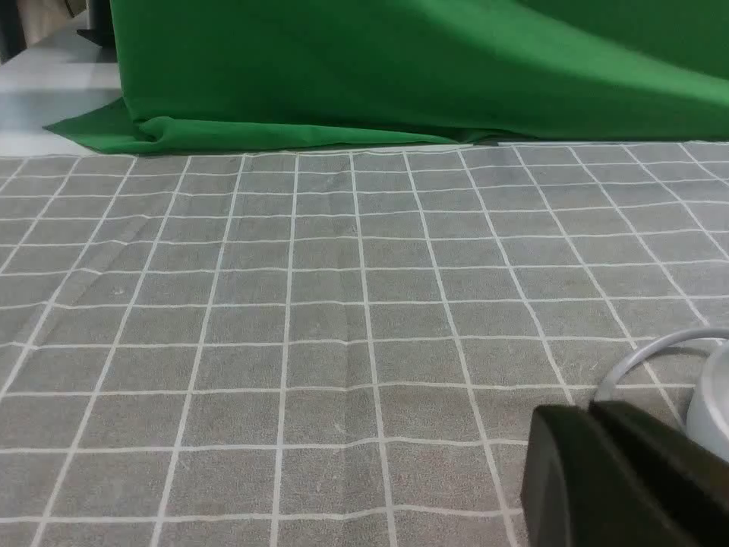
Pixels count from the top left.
Let me know the depth of the grey checked tablecloth located at column 215, row 318.
about 39 cm
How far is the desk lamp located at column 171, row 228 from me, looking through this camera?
There isn't a desk lamp in this view.
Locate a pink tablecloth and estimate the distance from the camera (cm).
I'd need a view that shows the pink tablecloth, and this one doesn't.
What depth does the camera see the green backdrop located at column 443, row 77 at?
about 58 cm
